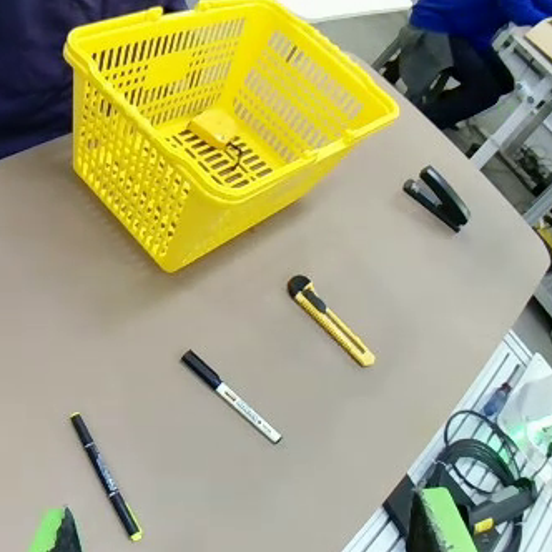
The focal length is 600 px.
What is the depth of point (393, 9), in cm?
143.7
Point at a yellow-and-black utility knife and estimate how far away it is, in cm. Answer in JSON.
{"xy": [301, 290], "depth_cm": 73.9}
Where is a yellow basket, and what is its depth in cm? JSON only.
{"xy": [187, 190], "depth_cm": 54.7}
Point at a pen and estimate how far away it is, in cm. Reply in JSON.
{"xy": [105, 478], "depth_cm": 54.5}
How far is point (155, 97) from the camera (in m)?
0.716
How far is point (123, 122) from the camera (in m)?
0.555
